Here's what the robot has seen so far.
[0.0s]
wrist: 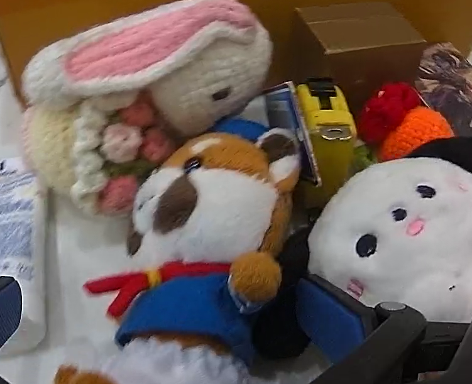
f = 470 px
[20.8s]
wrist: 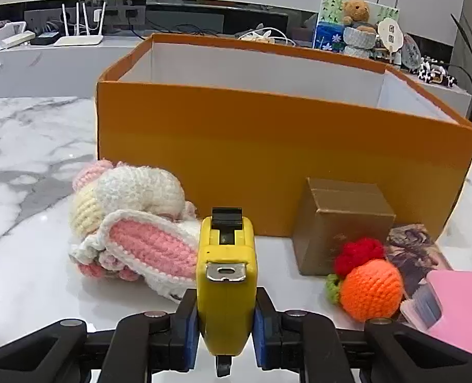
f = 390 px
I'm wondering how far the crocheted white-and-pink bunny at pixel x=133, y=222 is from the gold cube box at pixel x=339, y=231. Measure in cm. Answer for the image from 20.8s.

roughly 13.4 cm

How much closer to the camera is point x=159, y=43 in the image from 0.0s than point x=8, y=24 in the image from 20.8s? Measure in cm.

130.2 cm

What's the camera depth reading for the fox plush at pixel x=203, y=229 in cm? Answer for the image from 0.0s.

roughly 14.0 cm

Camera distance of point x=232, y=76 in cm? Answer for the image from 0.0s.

roughly 18.0 cm

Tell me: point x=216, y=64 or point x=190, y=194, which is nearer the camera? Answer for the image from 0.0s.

point x=190, y=194

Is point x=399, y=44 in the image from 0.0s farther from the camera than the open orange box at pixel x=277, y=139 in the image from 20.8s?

no

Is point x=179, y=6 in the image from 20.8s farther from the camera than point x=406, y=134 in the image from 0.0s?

yes

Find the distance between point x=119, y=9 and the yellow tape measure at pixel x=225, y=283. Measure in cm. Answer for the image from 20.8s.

roughly 169.9 cm

